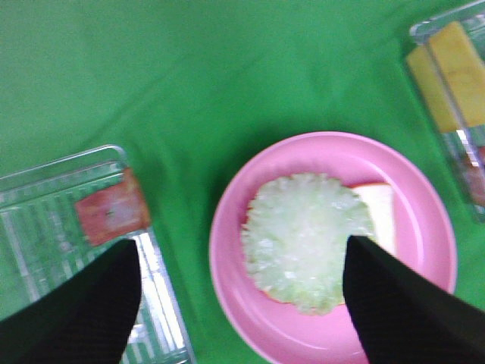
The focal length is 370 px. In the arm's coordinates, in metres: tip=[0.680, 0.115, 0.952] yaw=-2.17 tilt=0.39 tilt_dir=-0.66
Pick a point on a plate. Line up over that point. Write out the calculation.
Plate: pixel (283, 335)
Going straight down, the gripper lands at: (230, 209)
Gap right in the image ≈ 0.045 m
Gap up in the image ≈ -0.103 m
Image right, in the arm's axes = (cos(yaw), sin(yaw)) = (cos(-2.17), sin(-2.17)) = (-0.564, -0.826)
Image up, in the arm's axes = (-sin(yaw), cos(yaw)) = (0.826, -0.564)
Move = gap right * image right + gap up * image up = 0.045 * (-0.564, -0.826) + (-0.103) * (0.826, -0.564) = (-0.110, 0.021) m
Goal = tip + move = (0.680, 0.115) + (-0.110, 0.021) = (0.570, 0.136) m
Length of the move = sqrt((-0.110)^2 + 0.021^2) = 0.112 m
Lined up before moving (within 0.02 m)? 0.112 >= 0.02, so no
